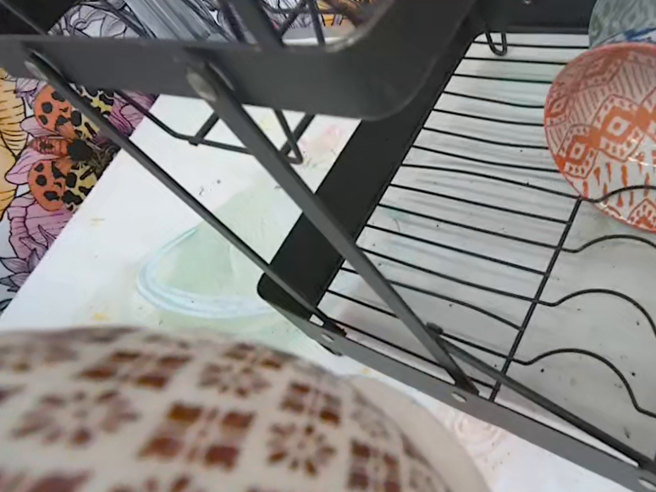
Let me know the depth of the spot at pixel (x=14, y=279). Approx. 74.1 centimetres
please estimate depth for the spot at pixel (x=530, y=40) Approx. 43.9 centimetres
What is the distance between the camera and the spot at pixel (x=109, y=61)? Approx. 18.1 centimetres
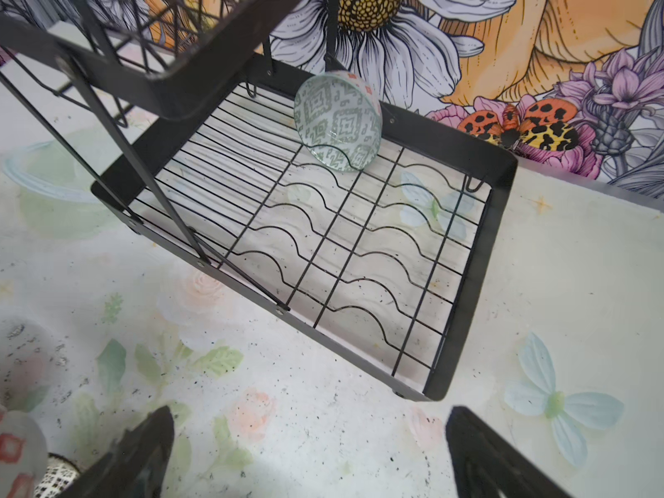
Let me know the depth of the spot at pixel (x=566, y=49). Approx. 34.8 centimetres
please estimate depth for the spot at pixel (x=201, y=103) Approx. 11.7 centimetres
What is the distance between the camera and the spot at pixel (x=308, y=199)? Approx. 35.8 centimetres
